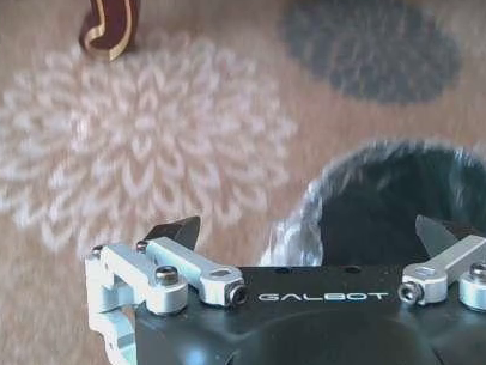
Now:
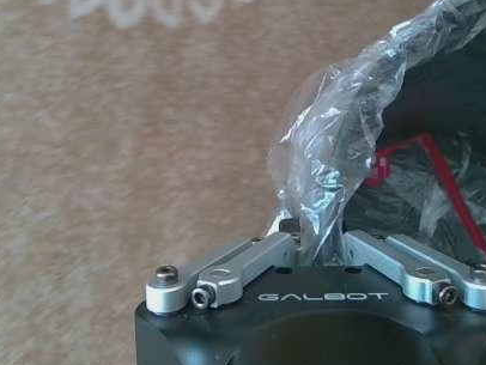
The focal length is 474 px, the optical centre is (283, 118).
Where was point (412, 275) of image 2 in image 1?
moved
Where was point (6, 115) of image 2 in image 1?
out of view
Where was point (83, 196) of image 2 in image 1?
out of view
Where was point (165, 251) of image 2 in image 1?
out of view
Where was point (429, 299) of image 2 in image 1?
moved
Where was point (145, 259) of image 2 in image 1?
out of view
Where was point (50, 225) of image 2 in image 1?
out of view
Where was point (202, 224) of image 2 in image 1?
out of view
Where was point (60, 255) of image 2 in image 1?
out of view
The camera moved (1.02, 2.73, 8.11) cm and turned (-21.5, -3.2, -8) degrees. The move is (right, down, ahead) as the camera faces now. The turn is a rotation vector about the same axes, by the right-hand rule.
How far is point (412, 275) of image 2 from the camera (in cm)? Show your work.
Same point in image 1: it moved, so can't triangulate
Depth by eye ≈ 13.7 cm
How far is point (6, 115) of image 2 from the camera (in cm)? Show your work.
Same point in image 1: out of view, so can't triangulate
Depth by eye ≈ 44.6 cm
